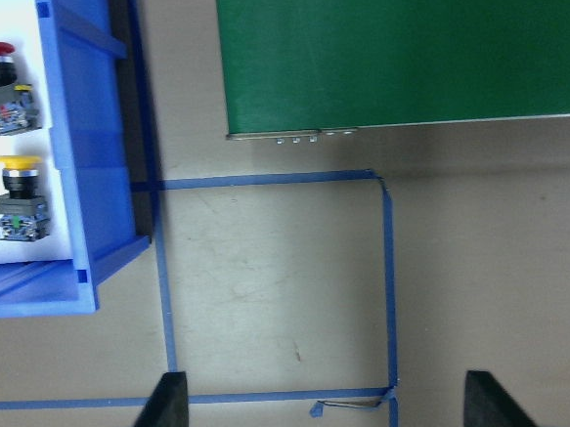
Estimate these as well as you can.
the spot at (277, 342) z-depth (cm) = 48.9
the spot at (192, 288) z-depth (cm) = 48.3
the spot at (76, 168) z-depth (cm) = 33.2
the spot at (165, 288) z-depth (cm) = 48.4
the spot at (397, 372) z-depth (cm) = 49.0
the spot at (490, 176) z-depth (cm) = 45.8
